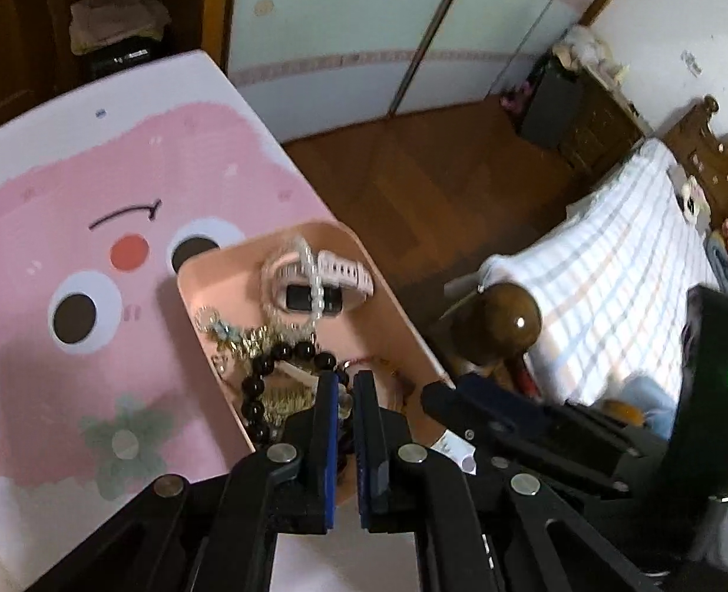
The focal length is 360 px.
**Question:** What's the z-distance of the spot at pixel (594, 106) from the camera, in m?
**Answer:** 1.509 meters

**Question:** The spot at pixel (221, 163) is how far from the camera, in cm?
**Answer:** 29.2 centimeters

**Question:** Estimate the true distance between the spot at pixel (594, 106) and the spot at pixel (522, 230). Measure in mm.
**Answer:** 981 millimeters

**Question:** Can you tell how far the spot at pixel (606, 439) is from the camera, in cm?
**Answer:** 13.0 centimeters

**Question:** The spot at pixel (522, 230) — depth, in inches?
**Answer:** 56.2 inches

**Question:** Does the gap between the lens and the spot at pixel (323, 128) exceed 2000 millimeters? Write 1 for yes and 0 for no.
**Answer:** 0

